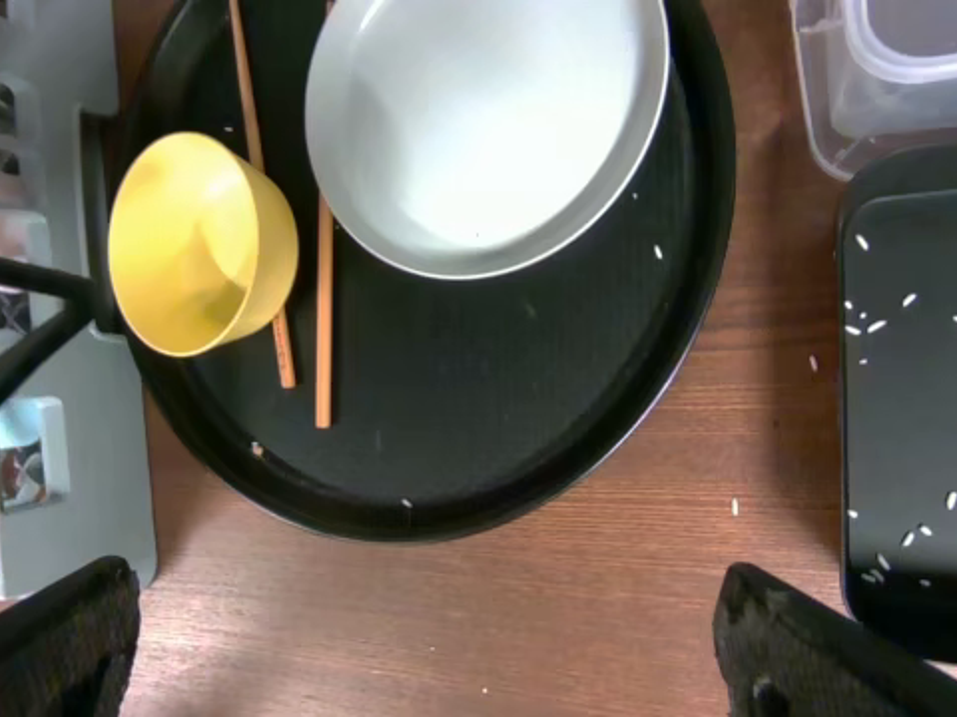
Measured along the approach axis, the fingertips are short of the small yellow bowl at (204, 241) by 32cm.
The horizontal offset in the image from the tool tip to the small yellow bowl is 14cm to the left.
To be in line with the large round black tray at (505, 371), the fingertips should slide 4cm to the right.
